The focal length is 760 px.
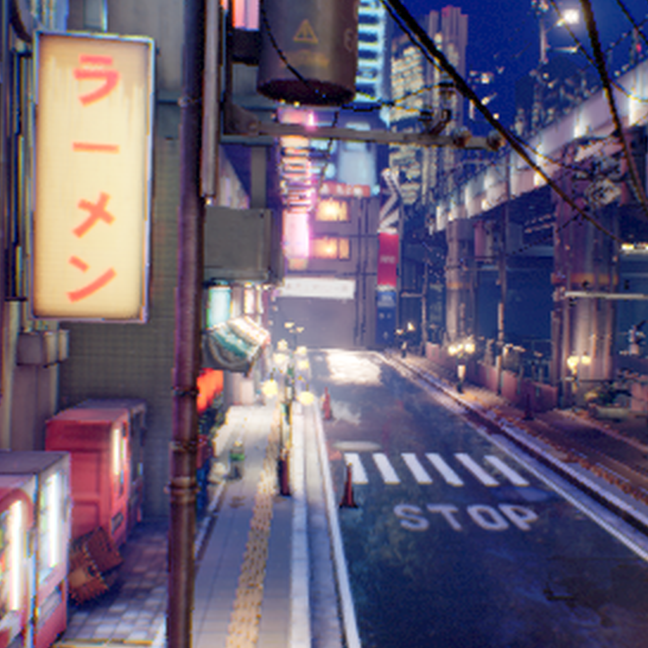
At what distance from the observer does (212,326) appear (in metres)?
14.1

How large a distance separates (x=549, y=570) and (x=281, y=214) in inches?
806

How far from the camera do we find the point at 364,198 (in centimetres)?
5976

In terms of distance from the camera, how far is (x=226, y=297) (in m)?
16.7

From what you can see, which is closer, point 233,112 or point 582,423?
point 233,112

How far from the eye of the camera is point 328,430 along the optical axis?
77.1 ft

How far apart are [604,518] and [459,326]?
3489cm

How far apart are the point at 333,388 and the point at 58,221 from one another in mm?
25548

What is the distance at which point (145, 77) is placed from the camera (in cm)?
934

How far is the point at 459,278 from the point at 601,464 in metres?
31.0

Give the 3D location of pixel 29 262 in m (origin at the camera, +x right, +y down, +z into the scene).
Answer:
(-3.42, -0.72, 9.37)

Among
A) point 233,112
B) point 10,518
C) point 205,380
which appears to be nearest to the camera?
point 233,112

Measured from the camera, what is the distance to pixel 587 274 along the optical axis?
26770 mm

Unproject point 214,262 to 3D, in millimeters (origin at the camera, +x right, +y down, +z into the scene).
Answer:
(-1817, -1055, 13391)

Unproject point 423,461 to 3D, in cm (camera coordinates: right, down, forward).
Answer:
(265, 356, 1937)

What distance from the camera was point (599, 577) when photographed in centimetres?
1132

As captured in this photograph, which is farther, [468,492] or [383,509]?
[468,492]

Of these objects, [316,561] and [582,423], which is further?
[582,423]

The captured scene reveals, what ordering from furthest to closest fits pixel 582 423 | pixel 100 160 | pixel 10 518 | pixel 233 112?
pixel 582 423 → pixel 100 160 → pixel 10 518 → pixel 233 112

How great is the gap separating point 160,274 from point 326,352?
42.3 m

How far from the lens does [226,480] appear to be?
1620cm

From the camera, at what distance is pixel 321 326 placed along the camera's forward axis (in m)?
60.2

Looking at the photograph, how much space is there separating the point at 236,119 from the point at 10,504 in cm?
400
